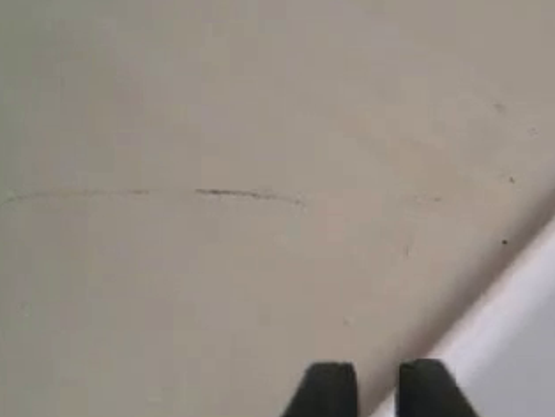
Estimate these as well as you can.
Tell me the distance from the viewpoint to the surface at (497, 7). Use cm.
46.5cm
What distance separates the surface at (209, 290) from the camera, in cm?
42.6cm
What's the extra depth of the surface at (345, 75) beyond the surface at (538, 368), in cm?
12.8cm
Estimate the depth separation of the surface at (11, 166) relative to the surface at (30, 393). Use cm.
9.3cm
